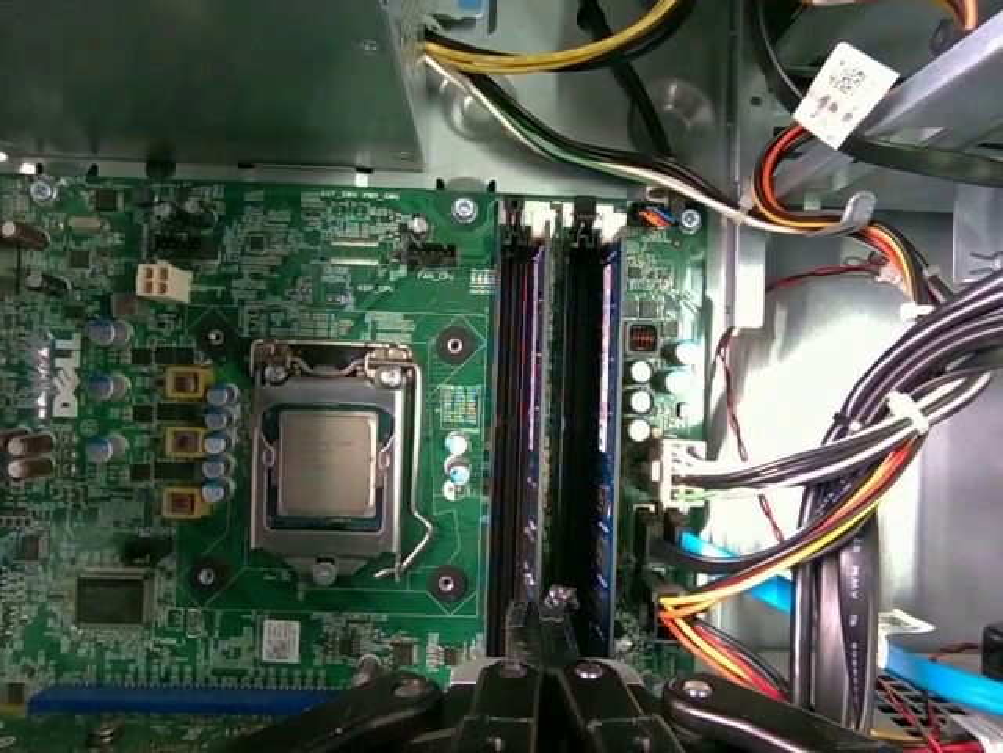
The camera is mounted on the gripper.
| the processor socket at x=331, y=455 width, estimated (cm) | 3 |
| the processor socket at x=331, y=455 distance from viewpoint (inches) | 7 |
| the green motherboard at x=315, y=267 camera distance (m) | 0.20 |
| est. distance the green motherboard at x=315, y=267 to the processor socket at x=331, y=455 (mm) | 60 |
